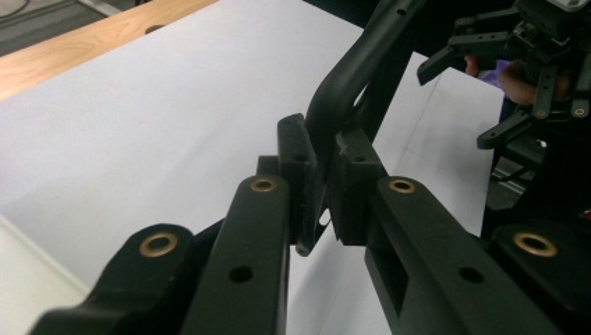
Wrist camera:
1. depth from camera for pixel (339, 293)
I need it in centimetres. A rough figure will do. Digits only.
26
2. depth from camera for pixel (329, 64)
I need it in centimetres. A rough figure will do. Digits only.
47
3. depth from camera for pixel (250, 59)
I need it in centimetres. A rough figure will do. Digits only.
44
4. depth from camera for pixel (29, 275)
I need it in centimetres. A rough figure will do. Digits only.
22
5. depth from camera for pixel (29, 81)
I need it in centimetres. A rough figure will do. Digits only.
37
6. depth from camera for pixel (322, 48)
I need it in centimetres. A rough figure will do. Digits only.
50
